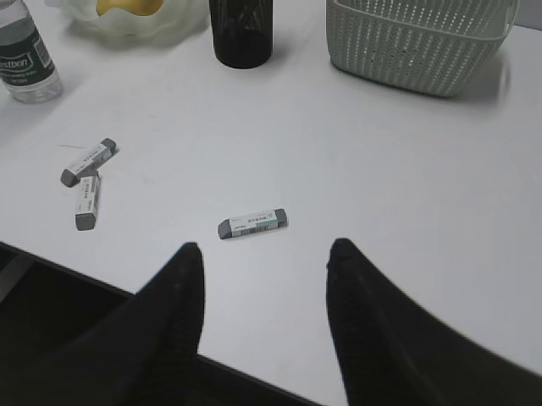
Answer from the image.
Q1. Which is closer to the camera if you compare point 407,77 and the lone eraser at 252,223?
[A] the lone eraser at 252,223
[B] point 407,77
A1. [A] the lone eraser at 252,223

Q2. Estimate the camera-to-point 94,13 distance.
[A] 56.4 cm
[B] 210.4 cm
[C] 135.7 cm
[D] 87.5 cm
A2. [A] 56.4 cm

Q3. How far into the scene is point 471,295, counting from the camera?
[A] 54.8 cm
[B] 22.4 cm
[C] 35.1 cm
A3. [C] 35.1 cm

